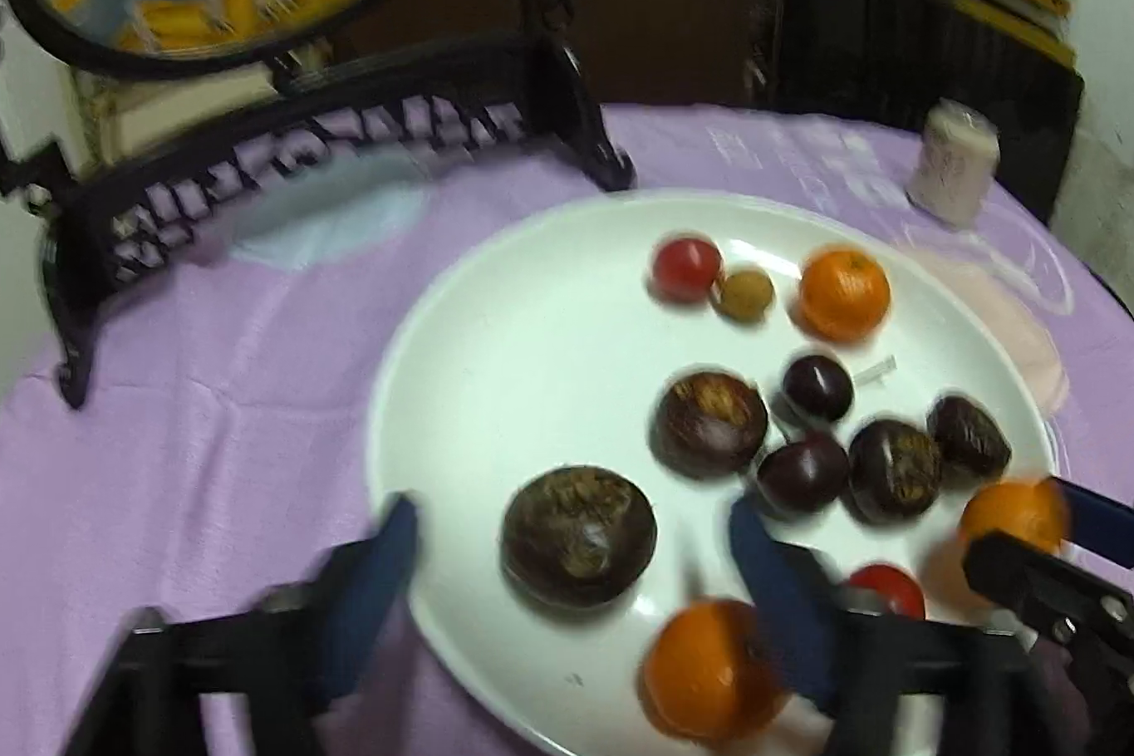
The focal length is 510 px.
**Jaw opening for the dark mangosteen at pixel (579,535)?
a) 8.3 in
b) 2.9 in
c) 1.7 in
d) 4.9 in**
c) 1.7 in

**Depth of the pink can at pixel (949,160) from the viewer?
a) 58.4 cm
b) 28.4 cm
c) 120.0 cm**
b) 28.4 cm

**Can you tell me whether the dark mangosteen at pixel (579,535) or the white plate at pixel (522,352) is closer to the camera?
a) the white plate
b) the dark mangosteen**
b) the dark mangosteen

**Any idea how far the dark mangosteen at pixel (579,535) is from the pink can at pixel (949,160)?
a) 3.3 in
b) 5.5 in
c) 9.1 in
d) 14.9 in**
d) 14.9 in

